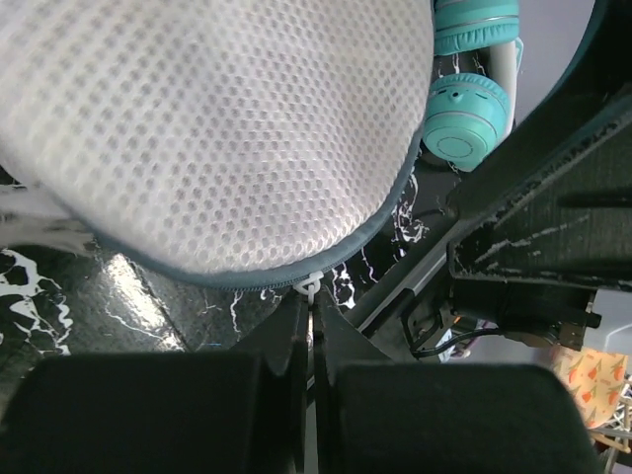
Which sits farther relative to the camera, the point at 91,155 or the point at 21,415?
the point at 91,155

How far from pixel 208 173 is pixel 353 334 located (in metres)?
0.06

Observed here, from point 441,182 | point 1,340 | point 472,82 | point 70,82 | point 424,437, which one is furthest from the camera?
point 441,182

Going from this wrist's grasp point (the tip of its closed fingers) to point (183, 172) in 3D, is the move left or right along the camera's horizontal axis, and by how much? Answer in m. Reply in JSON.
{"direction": "left", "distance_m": 0.032}

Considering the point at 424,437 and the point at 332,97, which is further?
the point at 332,97

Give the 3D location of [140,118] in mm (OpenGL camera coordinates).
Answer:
(-42, 29, -90)

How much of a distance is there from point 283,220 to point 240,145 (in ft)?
0.08

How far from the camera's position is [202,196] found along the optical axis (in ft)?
0.33

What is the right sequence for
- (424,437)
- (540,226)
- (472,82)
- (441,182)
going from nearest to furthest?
(424,437) < (540,226) < (472,82) < (441,182)

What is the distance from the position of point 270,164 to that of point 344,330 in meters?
0.05

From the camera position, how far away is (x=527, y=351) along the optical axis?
0.66 meters

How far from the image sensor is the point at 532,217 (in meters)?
0.10

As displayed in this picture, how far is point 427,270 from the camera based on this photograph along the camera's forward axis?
43.5 cm

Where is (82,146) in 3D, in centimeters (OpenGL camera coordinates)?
(-5.1, 2.1, -8.3)

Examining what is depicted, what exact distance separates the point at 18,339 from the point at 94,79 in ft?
0.57

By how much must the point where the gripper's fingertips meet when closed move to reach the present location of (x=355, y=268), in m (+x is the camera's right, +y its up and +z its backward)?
(0.037, -0.006, -0.205)

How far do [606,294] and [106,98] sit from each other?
38.7cm

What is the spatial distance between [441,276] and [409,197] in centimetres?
10.8

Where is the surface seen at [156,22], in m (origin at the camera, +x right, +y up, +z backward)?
(-0.039, 0.053, -0.092)

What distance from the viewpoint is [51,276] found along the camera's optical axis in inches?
7.88

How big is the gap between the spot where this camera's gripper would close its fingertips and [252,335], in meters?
0.06

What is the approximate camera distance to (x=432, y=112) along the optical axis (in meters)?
0.36

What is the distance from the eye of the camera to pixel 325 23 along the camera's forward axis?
0.12 metres

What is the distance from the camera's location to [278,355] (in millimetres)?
81

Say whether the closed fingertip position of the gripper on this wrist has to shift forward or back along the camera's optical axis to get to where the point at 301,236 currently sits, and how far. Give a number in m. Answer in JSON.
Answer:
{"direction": "back", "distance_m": 0.034}

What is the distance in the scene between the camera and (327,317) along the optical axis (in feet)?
0.35
